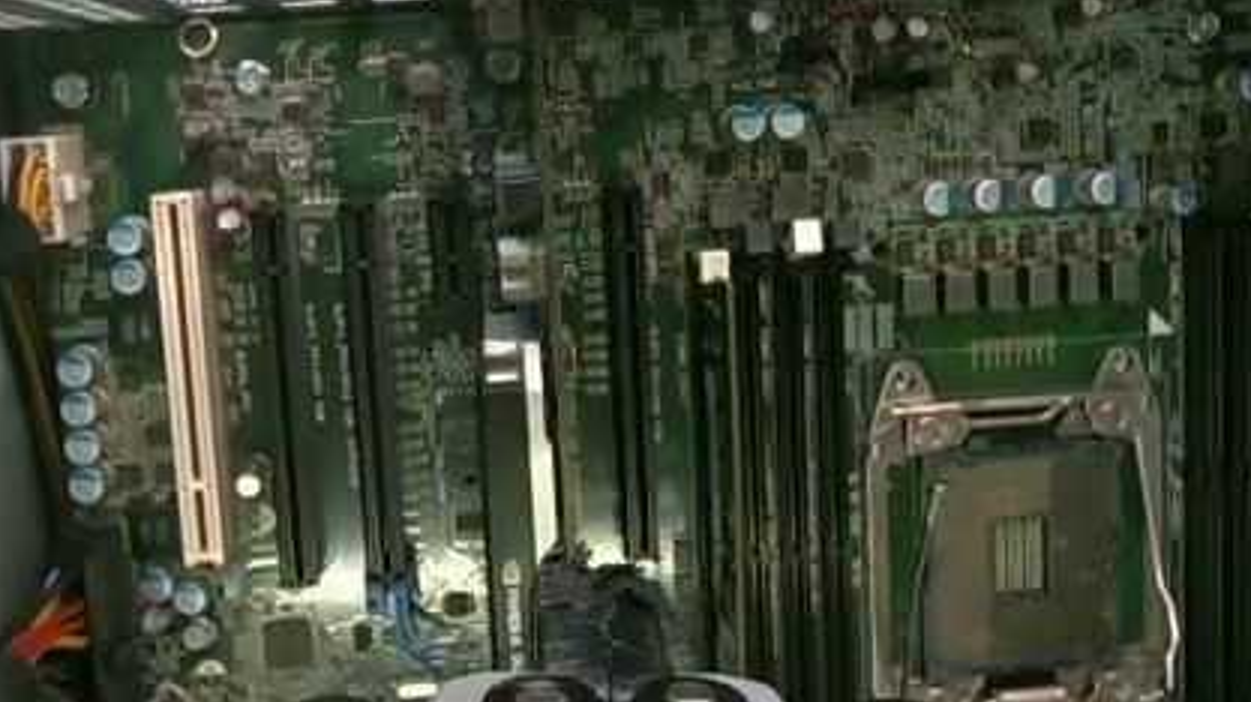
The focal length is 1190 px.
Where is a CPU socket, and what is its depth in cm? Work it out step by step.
Position in the image: (1024, 610)
Opposite edges: (868, 549), (1162, 549)
Apparent span = 1162 - 868 = 294 px
Real span ≈ 7.6 cm
Depth = focal length · real span / apparent span = 1190 · 7.6 / 294 = 30.8 cm
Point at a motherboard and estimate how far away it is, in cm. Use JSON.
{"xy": [883, 319], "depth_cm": 28.9}
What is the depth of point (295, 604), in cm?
28.7
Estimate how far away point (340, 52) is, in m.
0.277
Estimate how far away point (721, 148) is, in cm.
28.2
